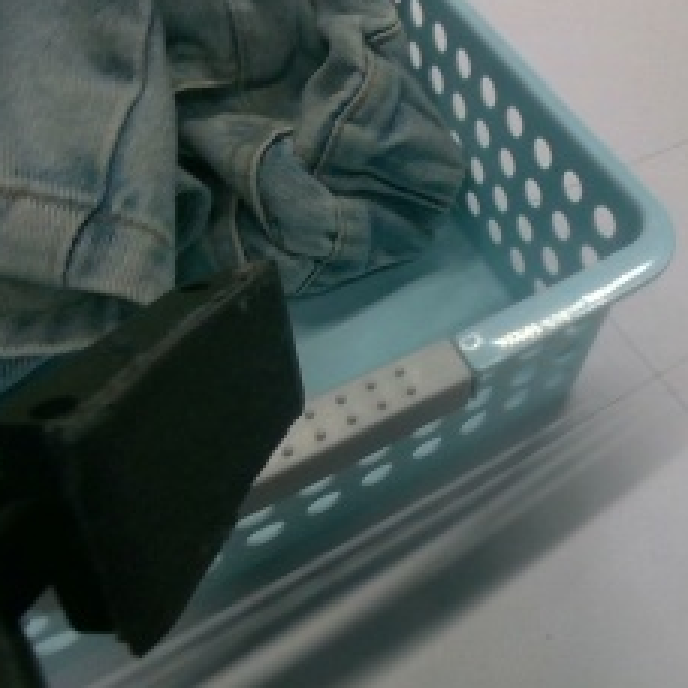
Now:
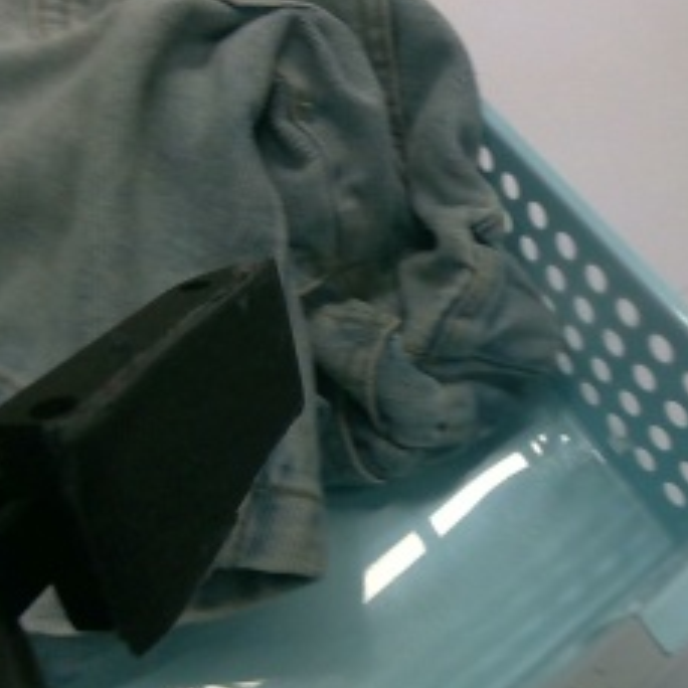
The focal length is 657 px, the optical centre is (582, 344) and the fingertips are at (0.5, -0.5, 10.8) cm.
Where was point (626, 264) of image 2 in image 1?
[510, 66]
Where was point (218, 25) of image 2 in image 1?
out of view
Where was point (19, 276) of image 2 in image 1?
out of view
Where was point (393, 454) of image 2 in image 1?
[282, 262]
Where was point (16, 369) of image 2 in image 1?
out of view
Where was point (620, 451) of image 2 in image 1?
[521, 289]
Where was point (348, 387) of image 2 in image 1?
[232, 181]
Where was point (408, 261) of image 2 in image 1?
[310, 79]
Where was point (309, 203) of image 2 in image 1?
out of view
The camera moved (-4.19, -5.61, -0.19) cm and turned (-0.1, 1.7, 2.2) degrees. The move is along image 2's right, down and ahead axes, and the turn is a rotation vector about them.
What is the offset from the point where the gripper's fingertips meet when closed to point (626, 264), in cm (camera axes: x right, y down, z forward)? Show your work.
Match in image 1: (510, 66)
Lens distortion: small
Corrected for the turn = (510, 66) rotated by (0.1, -1.7, -2.2) degrees = (479, 67)
Shift in y = 67 - 264 = -197 px
Pixels from centre = 67 - 344 = -277 px
Depth = (focal length * move down - pixels from centre * move ahead) / shift = (657 * (-5.61) - (-277) * (-0.19)) / (-197) = (-3685.77 - 52.63) / (-197) = -3738.4 / (-197) = 19.0 cm
Right of the camera = (x - centre x) * depth / focal length = (626 - 582) * 19.0 / 657 = 1.3 cm
Down from the camera = (y - centre y) * depth / focal length = (264 - 344) * 19.0 / 657 = -2.3 cm
From the fingertips = (right, down, depth) - fingertips = (1.3, -2.3, 19.0) - (0.5, -0.5, 10.8) = (0.8, -1.8, 8.2) cm
Between the fingers? no
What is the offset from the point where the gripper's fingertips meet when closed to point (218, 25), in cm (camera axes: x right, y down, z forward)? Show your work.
Match in image 1: out of view, so can't triangulate
Depth by eye: about 16.2 cm
Right of the camera: about -9.1 cm
Down from the camera: about -8.0 cm
From the fingertips = (right, down, depth) - fingertips = (-9.1, -8.0, 16.2) - (0.5, -0.5, 10.8) = (-9.6, -7.5, 5.4) cm
Between the fingers? no
